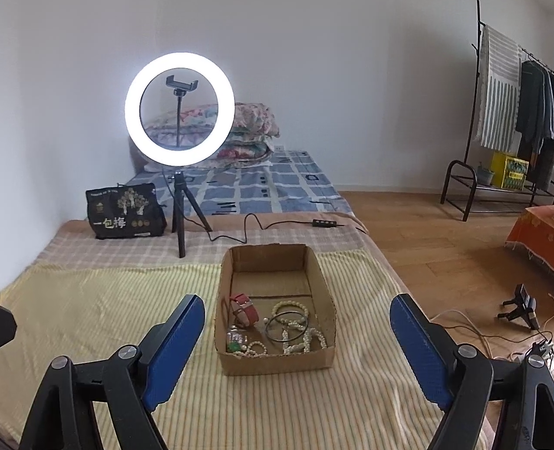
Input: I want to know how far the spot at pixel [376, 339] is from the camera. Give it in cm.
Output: About 39.9 centimeters
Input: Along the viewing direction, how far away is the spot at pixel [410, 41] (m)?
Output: About 1.439 meters
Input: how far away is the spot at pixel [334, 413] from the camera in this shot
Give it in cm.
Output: About 28.5 centimeters
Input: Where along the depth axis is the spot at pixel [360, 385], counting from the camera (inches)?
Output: About 12.4 inches
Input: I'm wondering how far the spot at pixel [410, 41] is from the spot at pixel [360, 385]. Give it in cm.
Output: About 212.4 centimeters
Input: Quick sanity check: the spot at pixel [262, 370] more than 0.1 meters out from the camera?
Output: Yes
